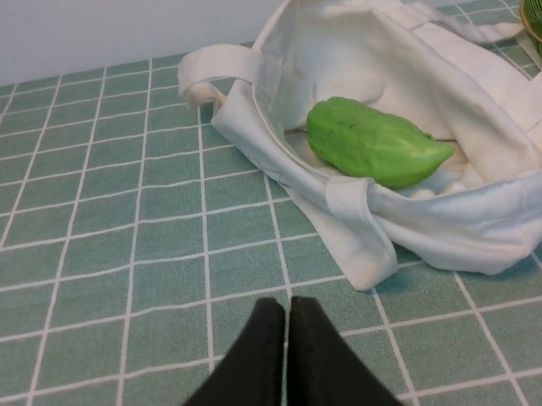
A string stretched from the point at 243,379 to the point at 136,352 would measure 20.9 cm.
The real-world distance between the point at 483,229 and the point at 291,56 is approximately 20.8 cm.
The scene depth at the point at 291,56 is 39.7 cm.
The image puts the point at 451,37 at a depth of 35.9 cm.
